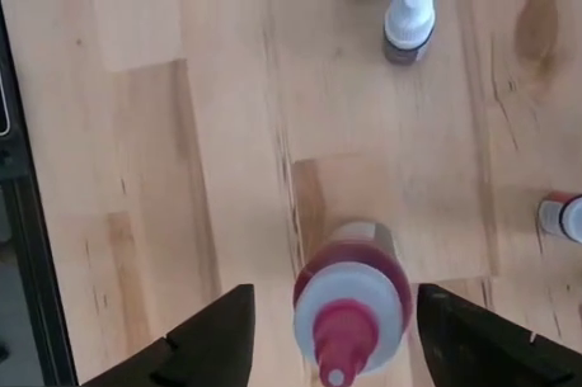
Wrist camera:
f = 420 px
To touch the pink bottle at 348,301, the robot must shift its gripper 0 cm right, 1 cm up and 1 cm back.
